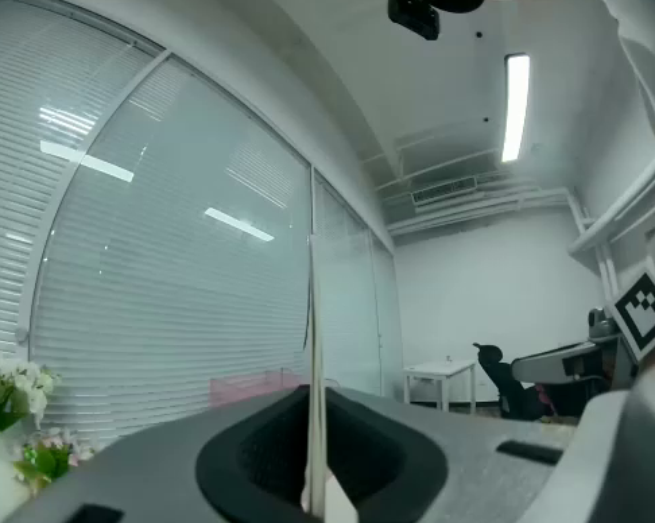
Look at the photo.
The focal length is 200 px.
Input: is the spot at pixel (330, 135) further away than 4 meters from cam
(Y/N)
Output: N
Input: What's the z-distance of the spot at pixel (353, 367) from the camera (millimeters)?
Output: Approximately 1333 millimeters.
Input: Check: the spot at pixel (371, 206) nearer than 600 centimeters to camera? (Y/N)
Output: Y
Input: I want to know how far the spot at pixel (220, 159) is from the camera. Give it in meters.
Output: It's roughly 0.755 meters from the lens.
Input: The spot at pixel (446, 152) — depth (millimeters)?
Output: Roughly 2621 millimeters.
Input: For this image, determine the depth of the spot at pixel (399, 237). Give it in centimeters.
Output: 347.3 centimeters, roughly.
